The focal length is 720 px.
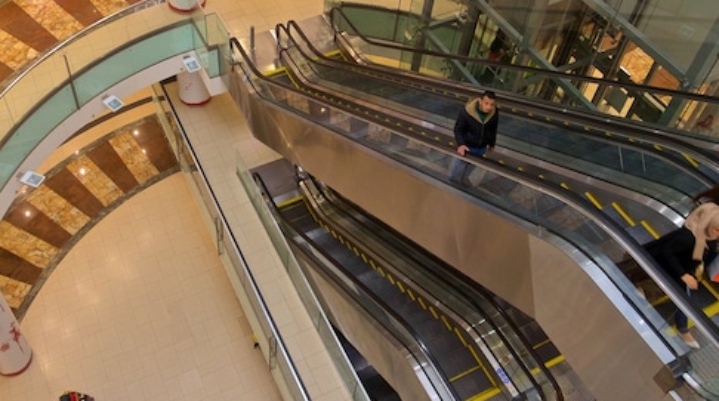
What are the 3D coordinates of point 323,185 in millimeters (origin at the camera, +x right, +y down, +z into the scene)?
(-655, -263, 11994)

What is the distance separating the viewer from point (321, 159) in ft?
29.3

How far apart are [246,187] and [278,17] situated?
11.7 ft

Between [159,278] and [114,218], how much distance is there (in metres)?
1.60

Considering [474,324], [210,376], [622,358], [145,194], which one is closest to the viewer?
[622,358]

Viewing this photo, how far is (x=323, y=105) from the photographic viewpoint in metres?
8.78

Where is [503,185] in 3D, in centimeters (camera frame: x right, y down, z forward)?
(124, -15, 668)

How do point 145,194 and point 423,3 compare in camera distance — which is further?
point 145,194

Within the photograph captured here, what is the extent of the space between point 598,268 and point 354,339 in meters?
5.10

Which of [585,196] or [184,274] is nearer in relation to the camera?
[585,196]

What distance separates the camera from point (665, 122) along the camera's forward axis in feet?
26.7

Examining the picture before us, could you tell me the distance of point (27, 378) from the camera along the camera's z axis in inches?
423

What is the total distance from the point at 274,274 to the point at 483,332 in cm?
290

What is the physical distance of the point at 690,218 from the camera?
17.9 feet

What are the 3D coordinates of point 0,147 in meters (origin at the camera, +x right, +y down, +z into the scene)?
(-4.50, -0.66, 8.41)

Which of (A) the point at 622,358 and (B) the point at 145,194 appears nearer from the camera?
(A) the point at 622,358

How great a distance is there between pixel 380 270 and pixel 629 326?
5.28m

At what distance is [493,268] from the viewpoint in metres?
7.01

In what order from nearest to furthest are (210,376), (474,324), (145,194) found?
(474,324) → (210,376) → (145,194)

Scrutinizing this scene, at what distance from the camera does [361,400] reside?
823 cm

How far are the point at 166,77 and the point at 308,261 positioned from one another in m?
3.67

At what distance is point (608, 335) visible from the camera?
5695 mm

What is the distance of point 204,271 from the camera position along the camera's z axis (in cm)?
1228
